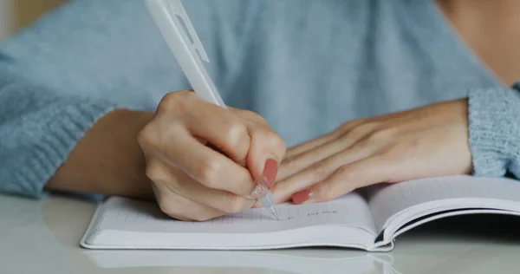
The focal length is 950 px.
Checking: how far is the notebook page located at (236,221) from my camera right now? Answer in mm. 504
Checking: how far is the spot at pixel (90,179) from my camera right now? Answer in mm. 575
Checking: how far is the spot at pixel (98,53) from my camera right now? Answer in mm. 701
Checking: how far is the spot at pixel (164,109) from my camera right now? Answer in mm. 483
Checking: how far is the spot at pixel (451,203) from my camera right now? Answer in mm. 490
